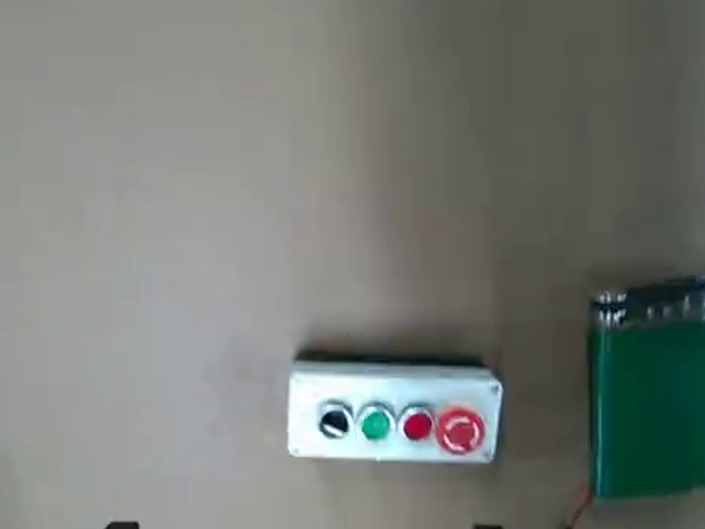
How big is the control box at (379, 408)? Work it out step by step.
Physical span ≈ 16.9 cm
Opposite edges: (290, 404), (499, 415)
Span in pixels = √((499 - 290)² + (415 - 404)²) = 209 px
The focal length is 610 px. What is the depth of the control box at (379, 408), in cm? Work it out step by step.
Depth = focal length × physical span / span in pixels = 610 × 16.9 / 209 = 49.3 cm
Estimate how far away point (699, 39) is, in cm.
48.5
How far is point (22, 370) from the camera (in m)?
0.538
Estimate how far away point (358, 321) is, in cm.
53.7
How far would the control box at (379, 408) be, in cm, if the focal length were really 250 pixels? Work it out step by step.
Depth = focal length × physical span / span in pixels = 250 × 16.9 / 209 = 20.2 cm
